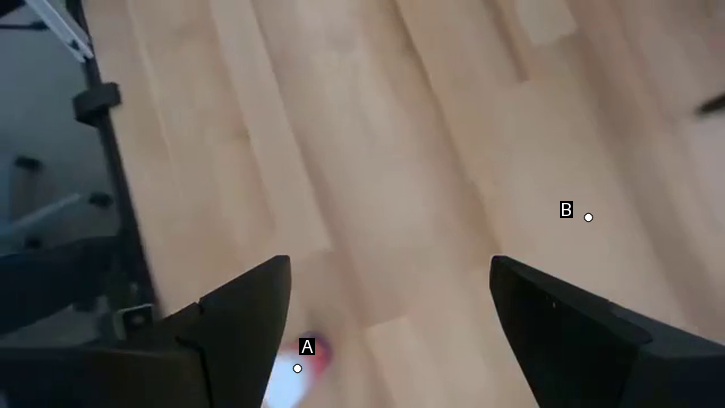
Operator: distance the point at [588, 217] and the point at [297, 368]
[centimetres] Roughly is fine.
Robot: 26
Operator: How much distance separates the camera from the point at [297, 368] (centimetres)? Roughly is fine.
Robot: 27
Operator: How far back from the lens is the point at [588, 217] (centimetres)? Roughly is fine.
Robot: 31
